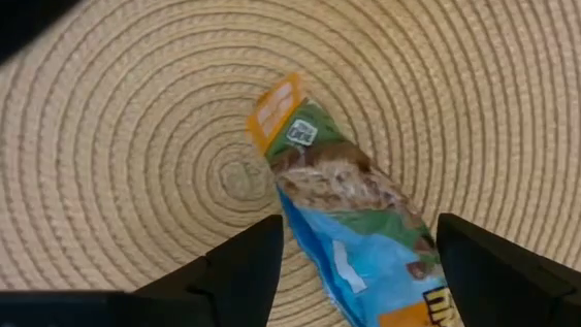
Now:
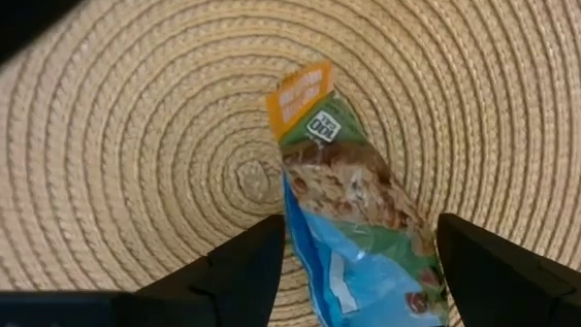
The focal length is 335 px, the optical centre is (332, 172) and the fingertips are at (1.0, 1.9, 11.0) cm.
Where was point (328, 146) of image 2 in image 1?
[309, 149]
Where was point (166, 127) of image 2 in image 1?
[154, 130]
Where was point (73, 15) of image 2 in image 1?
[65, 27]
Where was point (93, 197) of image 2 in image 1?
[84, 197]
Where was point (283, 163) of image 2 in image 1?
[269, 168]
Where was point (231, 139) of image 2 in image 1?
[215, 142]
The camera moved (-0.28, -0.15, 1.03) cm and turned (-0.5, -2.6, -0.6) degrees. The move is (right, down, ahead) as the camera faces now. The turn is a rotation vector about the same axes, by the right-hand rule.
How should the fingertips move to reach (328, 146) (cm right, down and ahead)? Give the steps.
Match in image 1: (309, 149)
Lens distortion: small
Corrected for the turn = (309, 149) rotated by (0.5, 2.6, 0.6) degrees = (324, 146)
Shift in x = 324 - 328 = -4 px, too small to triangulate
Estimated depth ≈ 9.4 cm
Right of the camera = (x - centre x) · depth / focal length = (328 - 332) · 9.4 / 335 = -0.1 cm
Down from the camera = (y - centre y) · depth / focal length = (146 - 172) · 9.4 / 335 = -0.7 cm
Offset = (right, down, depth) - fingertips = (-0.1, -0.7, 9.4) - (1.0, 1.9, 11.0) = (-1.1, -2.6, -1.6) cm
If I closed now, would that point be between the fingertips? no
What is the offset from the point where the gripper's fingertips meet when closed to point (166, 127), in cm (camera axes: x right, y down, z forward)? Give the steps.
Match in image 1: (154, 130)
Lens distortion: small
Corrected for the turn = (154, 130) rotated by (0.5, 2.6, 0.6) degrees = (173, 126)
Shift in x = 173 - 166 = 7 px, too small to triangulate
Estimated depth ≈ 9.9 cm
Right of the camera = (x - centre x) · depth / focal length = (166 - 332) · 9.9 / 335 = -4.9 cm
Down from the camera = (y - centre y) · depth / focal length = (127 - 172) · 9.9 / 335 = -1.3 cm
Offset = (right, down, depth) - fingertips = (-4.9, -1.3, 9.9) - (1.0, 1.9, 11.0) = (-5.9, -3.2, -1.1) cm
If I closed now, would that point be between the fingertips? no
